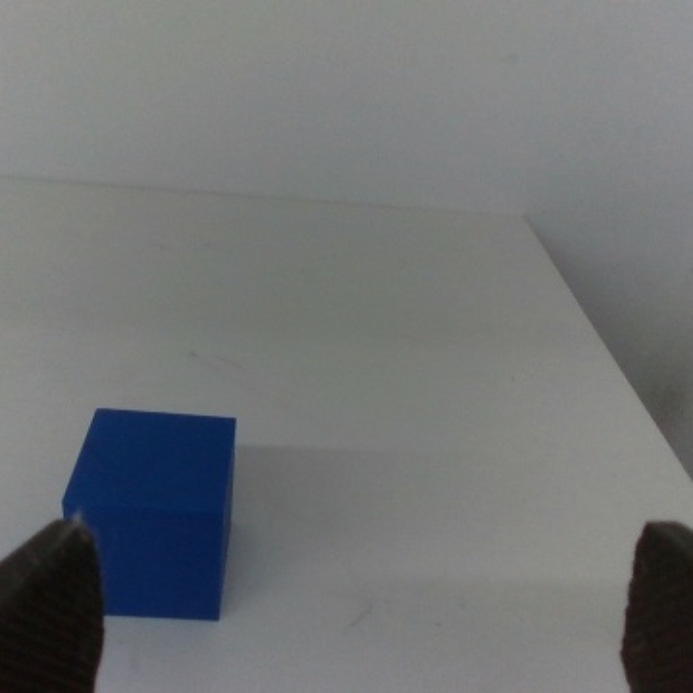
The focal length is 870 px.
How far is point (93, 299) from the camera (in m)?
0.491
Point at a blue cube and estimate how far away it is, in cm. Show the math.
Location: (154, 514)
Edge pixels: (139, 616), (153, 413)
Size in the image = sqrt((153 - 139)**2 + (616 - 413)**2) = 203 px
Real size ~ 6.9 cm
Depth = focal length * real size / size in the image = 870 * 6.9 / 203 = 29.6 cm
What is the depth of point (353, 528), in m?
0.344
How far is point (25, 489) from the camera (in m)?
0.347
